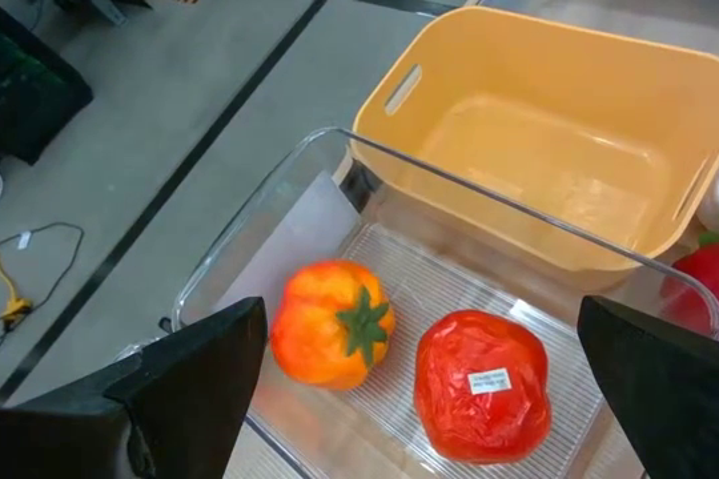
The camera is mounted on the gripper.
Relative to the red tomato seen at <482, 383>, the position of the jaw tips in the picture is higher.
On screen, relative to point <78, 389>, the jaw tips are higher.
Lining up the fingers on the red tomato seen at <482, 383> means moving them 3.9 cm to the right and 8.4 cm down.
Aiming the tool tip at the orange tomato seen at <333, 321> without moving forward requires 3.9 cm to the left and 7.1 cm down.
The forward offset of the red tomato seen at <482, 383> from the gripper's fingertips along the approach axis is 8.2 cm.
